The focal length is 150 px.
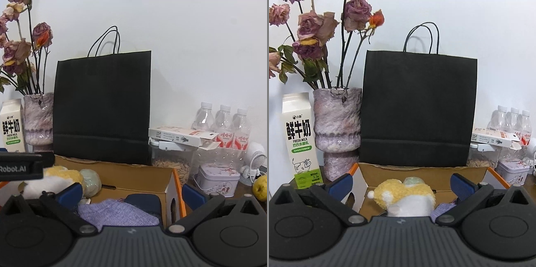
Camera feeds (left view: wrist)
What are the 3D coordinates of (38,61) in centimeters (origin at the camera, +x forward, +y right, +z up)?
(30.5, -24.1, 19.2)

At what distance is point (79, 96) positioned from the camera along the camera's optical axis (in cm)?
34.4

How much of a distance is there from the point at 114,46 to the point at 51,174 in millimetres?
392

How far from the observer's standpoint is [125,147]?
13.50 inches

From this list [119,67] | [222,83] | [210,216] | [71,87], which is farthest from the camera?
[222,83]

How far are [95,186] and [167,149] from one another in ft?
0.570

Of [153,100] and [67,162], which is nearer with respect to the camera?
[67,162]

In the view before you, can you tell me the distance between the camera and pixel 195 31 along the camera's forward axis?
364 mm

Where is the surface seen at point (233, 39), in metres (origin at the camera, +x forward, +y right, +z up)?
(0.344, 0.322, 0.317)

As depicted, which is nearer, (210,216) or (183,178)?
(210,216)

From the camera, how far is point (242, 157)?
369 millimetres

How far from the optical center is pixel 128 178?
34.4 cm

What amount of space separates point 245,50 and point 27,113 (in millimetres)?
700

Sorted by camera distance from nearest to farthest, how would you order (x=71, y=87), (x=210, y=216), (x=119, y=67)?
1. (x=210, y=216)
2. (x=119, y=67)
3. (x=71, y=87)

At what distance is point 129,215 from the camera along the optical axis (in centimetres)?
21.6

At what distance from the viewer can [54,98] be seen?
1.160 feet

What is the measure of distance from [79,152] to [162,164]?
20.6 centimetres

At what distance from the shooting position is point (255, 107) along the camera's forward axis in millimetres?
377

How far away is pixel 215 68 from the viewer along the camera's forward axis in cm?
38.0

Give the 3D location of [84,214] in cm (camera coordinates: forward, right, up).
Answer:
(23.3, -8.7, -14.2)

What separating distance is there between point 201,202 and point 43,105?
1.364 ft

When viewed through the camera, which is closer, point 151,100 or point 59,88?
point 59,88

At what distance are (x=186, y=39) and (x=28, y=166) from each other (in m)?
0.482
